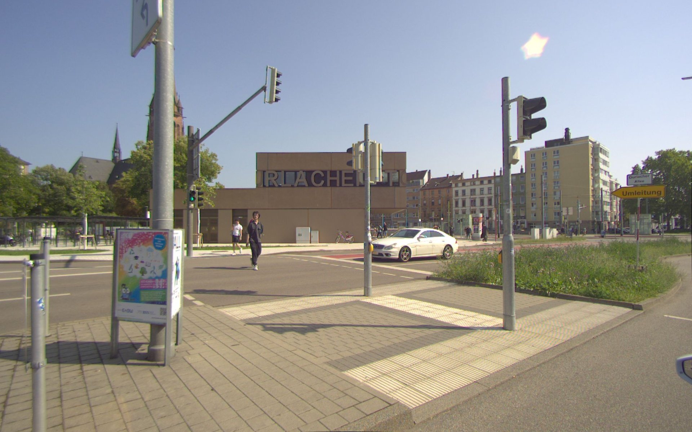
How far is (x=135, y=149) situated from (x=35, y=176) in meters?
27.4

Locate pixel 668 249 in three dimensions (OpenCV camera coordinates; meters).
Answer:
(16.21, 1.51, 18.00)

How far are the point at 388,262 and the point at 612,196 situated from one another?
7.45m

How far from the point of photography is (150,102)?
3.51m

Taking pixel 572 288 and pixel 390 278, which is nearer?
pixel 572 288

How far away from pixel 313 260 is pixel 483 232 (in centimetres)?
2676

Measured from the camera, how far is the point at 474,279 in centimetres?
880

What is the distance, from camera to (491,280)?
28.2ft

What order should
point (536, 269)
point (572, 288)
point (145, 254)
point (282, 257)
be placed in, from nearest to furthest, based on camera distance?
point (145, 254), point (572, 288), point (536, 269), point (282, 257)

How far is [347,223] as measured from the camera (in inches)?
1192

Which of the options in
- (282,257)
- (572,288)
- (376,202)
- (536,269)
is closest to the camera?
(572,288)

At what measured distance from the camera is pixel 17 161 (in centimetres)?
7620

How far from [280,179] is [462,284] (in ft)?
78.1

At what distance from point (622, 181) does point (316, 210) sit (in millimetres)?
22433

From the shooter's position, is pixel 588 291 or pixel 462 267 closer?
pixel 588 291

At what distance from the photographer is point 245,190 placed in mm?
30318

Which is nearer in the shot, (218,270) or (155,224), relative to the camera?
(155,224)

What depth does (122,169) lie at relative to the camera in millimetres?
73168

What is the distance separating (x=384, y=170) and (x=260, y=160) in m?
10.7

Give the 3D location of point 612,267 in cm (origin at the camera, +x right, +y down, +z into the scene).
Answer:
(632, 113, 851)

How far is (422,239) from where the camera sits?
15.4m

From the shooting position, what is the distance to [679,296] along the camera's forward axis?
7468mm

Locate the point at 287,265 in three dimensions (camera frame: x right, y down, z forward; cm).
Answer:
(-208, 152, 1202)
